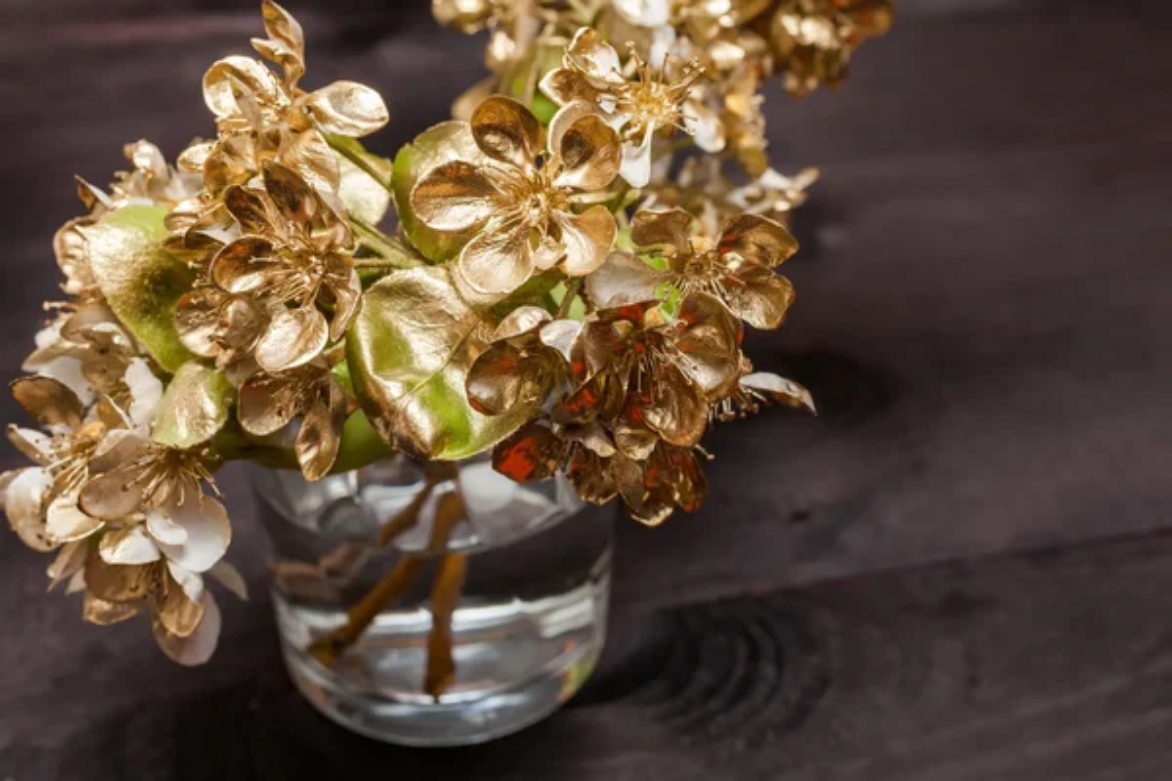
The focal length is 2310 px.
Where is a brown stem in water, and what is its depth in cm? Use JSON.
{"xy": [407, 578], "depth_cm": 46.9}
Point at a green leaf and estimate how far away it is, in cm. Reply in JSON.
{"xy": [424, 364], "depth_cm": 39.0}
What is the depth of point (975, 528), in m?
0.565
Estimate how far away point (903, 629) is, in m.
0.530
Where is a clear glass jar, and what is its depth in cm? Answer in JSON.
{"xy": [491, 616], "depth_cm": 47.5}
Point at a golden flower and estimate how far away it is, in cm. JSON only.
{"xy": [704, 264], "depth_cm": 39.0}
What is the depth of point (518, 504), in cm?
47.3
